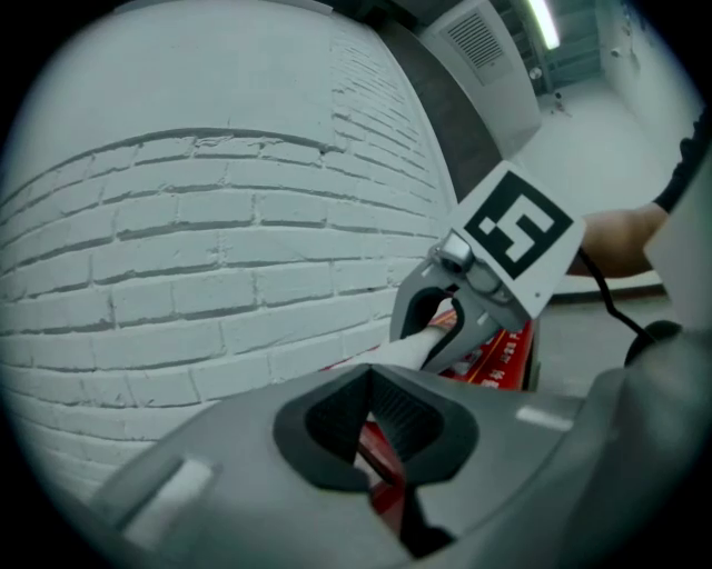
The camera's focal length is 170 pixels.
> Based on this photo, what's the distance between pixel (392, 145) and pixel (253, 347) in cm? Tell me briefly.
Measured point to point, pixel (392, 145) and pixel (253, 347) are 60.4 centimeters apart.
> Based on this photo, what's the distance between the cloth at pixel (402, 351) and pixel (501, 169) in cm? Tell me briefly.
Measured point to point, the cloth at pixel (402, 351) and pixel (501, 169) are 15.6 centimeters apart.
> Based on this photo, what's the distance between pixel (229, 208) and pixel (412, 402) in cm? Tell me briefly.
Measured point to point, pixel (229, 208) and pixel (412, 402) are 31.2 centimeters apart.
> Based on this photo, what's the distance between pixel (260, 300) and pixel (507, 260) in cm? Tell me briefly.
Measured point to point, pixel (260, 300) and pixel (507, 260) are 28.2 centimeters apart.
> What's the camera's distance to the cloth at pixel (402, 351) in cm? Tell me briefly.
Seen from the camera, the cloth at pixel (402, 351) lies at a depth of 13.3 centimeters.
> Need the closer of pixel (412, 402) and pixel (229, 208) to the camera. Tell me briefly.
Between pixel (412, 402) and pixel (229, 208), the one more in the foreground is pixel (412, 402).
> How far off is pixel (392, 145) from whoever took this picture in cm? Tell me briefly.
The distance between the lens and pixel (392, 145) is 41.5 centimeters.
